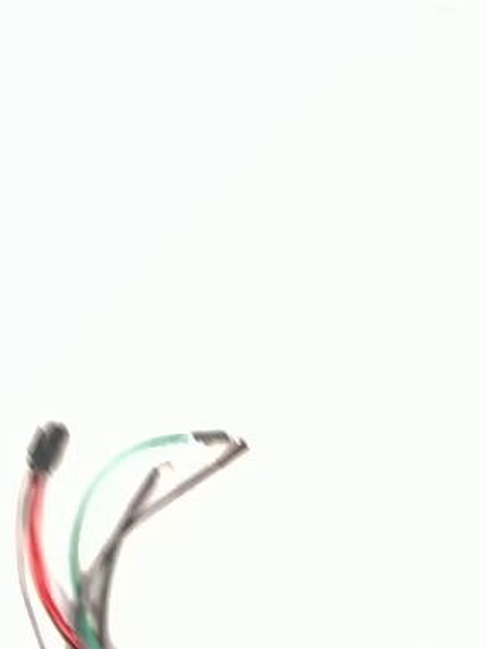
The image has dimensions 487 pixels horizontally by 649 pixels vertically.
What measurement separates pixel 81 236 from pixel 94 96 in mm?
79

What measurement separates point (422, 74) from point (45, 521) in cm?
32.8

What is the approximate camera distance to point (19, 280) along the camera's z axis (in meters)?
0.355

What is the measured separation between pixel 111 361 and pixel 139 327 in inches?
0.92

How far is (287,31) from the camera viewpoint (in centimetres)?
39.5

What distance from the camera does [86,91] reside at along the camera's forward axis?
0.374 m

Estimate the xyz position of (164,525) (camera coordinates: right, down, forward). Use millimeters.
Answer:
(-42, 107, 347)

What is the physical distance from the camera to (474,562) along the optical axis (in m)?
0.366

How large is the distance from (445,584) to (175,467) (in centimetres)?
16.2

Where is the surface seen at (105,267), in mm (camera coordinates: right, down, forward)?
(-75, -30, 362)

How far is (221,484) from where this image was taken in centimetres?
35.4

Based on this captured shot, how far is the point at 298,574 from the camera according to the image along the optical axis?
0.352 meters

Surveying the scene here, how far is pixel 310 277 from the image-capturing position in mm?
376

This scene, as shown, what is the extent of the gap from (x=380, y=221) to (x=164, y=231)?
0.396 ft

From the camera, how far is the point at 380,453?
1.207 ft

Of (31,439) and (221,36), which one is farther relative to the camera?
(221,36)

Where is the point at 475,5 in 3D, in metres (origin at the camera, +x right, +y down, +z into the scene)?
(0.136, -0.186, 0.413)

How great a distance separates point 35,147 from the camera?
366 millimetres

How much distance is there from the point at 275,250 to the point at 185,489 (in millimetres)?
140
